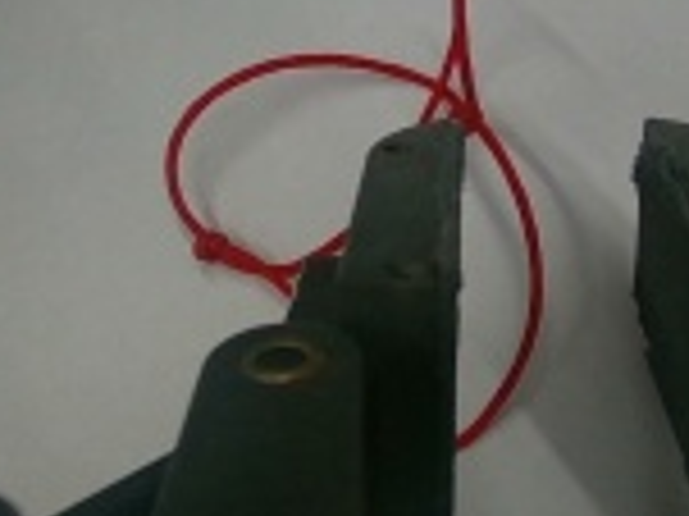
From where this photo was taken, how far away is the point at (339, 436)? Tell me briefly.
Maybe 6.3 centimeters.
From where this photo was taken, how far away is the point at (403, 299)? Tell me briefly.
Maybe 7.3 centimeters.
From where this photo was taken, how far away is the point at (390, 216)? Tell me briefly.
Maybe 8.2 centimeters.
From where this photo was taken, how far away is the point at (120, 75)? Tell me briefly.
Maybe 15.8 centimeters.
